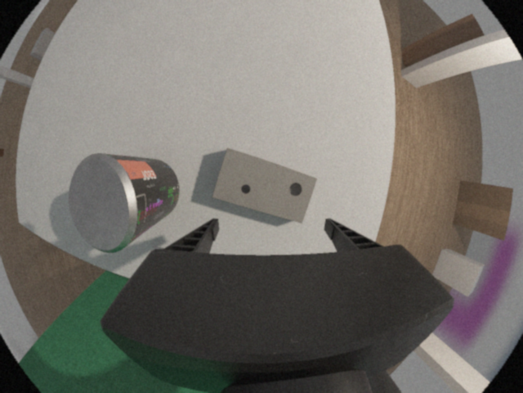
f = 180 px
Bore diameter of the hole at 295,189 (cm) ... 1.5
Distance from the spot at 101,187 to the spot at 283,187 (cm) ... 17.4
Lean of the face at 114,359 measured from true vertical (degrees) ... 0
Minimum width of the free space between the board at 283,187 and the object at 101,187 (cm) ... 4.1
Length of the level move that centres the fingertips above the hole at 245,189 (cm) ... 2.4
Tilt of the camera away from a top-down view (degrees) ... 12
